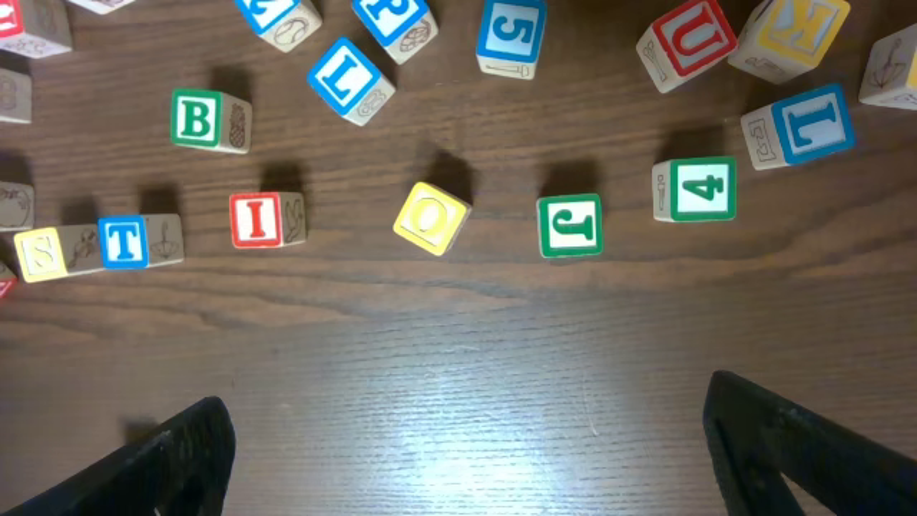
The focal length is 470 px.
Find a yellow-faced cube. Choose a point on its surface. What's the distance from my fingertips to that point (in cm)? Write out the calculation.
Where the fingertips would meet: at (453, 426), depth ≈ 9.5 cm
Yellow-faced cube: at (434, 212), depth ≈ 23.9 cm
Ahead = object depth - fingertip depth = 23.9 - 9.5 = 14.4 cm
Right of the fingertips ≈ -1.0 cm
Down from the fingertips ≈ -5.7 cm
Straight-line distance = √(ahead² + right² + down²) = √(14.4² + (-1.0)² + (-5.7)²) = 15.5 cm
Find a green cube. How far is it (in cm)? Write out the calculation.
Position in the image: (211, 116)
Opposite edges: (209, 149), (213, 92)
Span in pixels = √((213 - 209)² + (149 - 92)²) = 57 px
True span ≈ 3.0 cm
Distance from the camera = focal length × true span / span in pixels = 470 × 3.0 / 57 = 24.7 cm
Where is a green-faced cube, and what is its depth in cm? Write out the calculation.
Position in the image: (695, 185)
Opposite edges: (693, 160), (696, 221)
Span in pixels = √((696 - 693)² + (221 - 160)²) = 61 px
True span ≈ 2.9 cm
Distance from the camera = focal length × true span / span in pixels = 470 × 2.9 / 61 = 22.3 cm
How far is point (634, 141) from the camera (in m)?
0.251
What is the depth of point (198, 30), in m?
0.278
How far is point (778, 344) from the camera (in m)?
0.253
